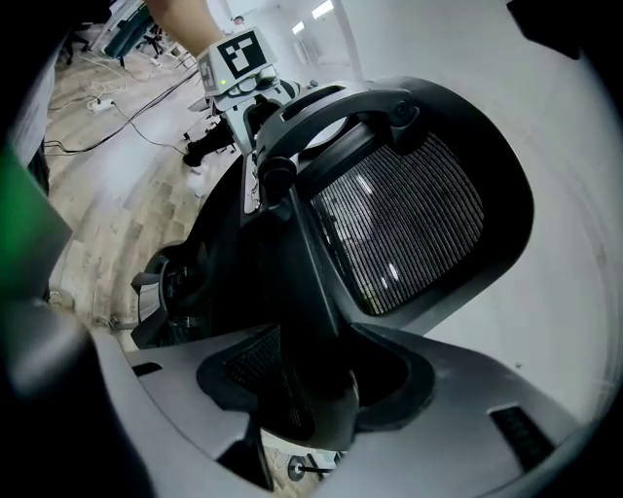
### Okay, the point at (201, 190) versus the point at (183, 205): which one's closer to the camera?
the point at (183, 205)

### Are the camera and the point at (186, 163) separated by more than 67 centimetres? (Y/N)
Y

### What is the distance between the camera and the point at (182, 183) in cm? A rough figure will do. Write numbers in words.
one hundred thirty-two centimetres

